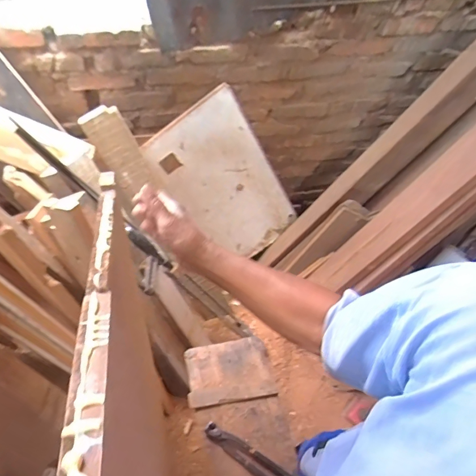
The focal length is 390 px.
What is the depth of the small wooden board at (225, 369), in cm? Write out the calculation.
Endpoints: (187, 398), (276, 383)
Actual size: about 20.9 cm
Size in pixels = sqrt((276 - 187)^2 + (398 - 383)^2) = 90 px
Distance from the camera = focal length * actual size / size in pixels = 390 * 20.9 / 90 = 90.6 cm
